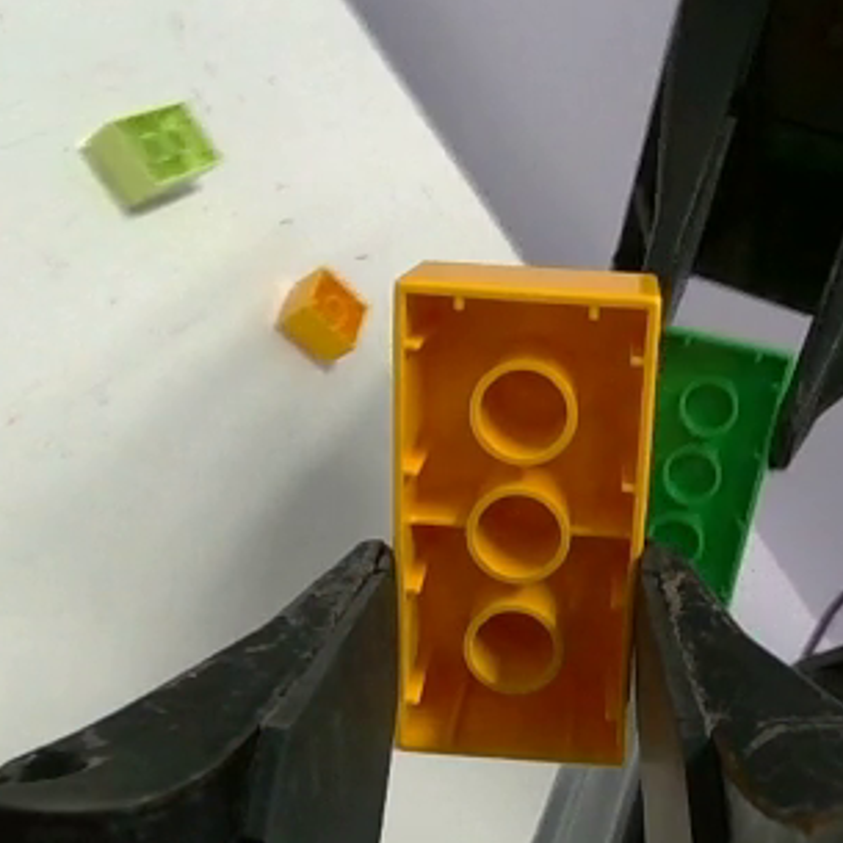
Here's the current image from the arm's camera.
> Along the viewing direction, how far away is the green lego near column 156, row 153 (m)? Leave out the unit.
0.462
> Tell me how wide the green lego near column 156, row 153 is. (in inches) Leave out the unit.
1.4
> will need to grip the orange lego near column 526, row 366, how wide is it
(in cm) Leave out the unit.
3.2
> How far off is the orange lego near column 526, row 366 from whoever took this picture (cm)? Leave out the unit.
13.1
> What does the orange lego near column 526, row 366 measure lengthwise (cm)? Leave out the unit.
6.6
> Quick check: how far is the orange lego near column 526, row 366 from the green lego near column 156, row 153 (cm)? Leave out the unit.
38.9
